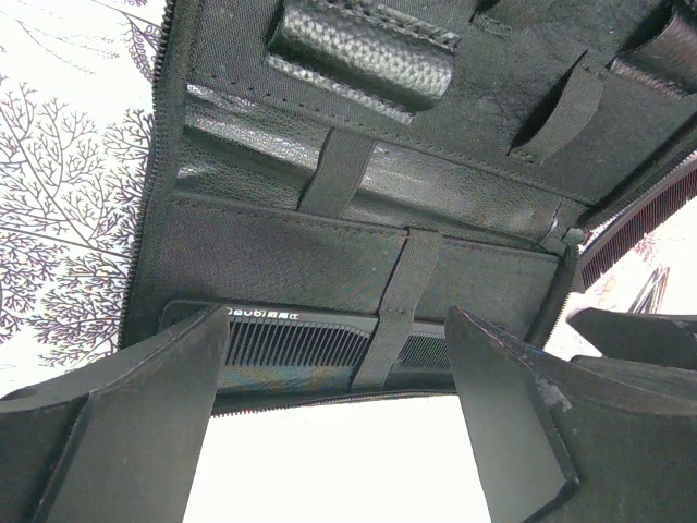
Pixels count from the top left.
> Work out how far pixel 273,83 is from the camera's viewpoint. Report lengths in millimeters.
120 millimeters
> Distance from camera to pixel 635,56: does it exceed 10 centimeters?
Yes
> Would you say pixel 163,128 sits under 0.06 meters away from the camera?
No
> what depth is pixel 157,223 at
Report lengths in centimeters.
12.6 centimeters
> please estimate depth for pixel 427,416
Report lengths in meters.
0.256 meters
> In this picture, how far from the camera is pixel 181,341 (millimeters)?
109 millimeters
